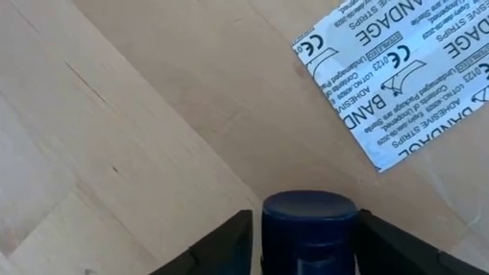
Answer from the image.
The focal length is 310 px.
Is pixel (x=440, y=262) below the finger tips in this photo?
yes

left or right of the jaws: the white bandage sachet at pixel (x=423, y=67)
right

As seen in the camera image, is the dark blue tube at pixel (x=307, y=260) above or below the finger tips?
below

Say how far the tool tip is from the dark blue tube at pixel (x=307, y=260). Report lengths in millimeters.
22mm

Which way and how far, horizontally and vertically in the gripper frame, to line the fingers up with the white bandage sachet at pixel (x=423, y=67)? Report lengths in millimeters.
right 39mm, up 52mm

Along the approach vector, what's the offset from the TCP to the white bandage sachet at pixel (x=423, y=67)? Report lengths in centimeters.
1.6cm

